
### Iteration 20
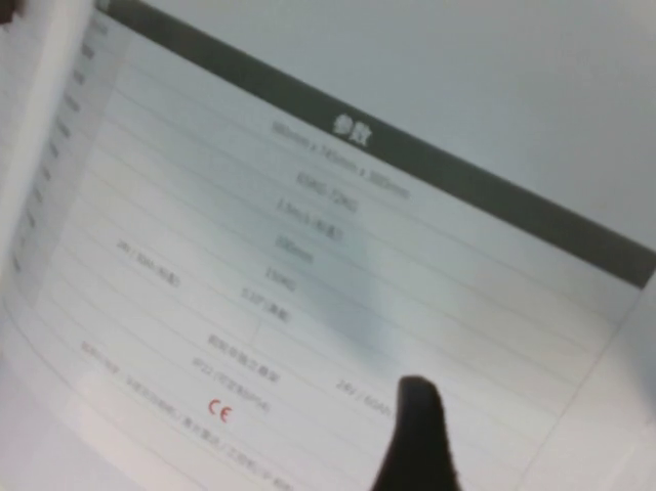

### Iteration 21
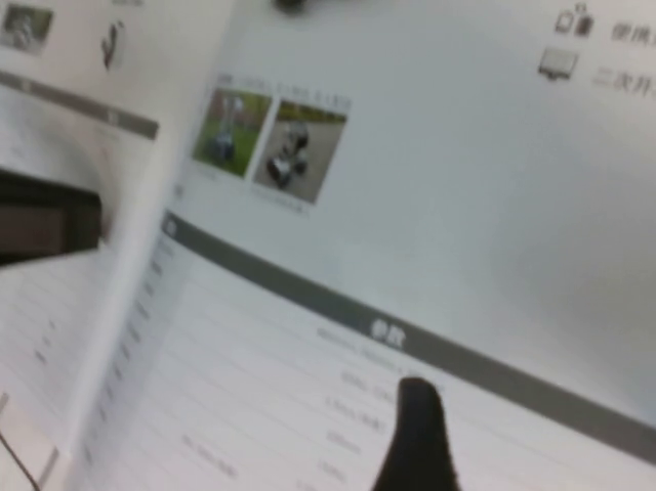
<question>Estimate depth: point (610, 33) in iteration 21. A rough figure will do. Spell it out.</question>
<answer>One hundred forty-six millimetres</answer>
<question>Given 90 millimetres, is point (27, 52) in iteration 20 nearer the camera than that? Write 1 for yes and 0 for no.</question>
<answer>0</answer>
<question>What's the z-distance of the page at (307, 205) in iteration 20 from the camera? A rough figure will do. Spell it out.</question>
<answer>One hundred fifty-six millimetres</answer>
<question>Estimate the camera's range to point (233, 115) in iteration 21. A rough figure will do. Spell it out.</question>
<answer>Two hundred ten millimetres</answer>
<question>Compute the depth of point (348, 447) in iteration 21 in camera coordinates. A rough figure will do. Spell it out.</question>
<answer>One hundred seventy-one millimetres</answer>
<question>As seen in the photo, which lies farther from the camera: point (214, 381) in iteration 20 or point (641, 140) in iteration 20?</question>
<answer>Point (214, 381) in iteration 20</answer>
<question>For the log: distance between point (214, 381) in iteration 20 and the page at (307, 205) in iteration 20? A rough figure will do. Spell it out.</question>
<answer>Fifty-six millimetres</answer>
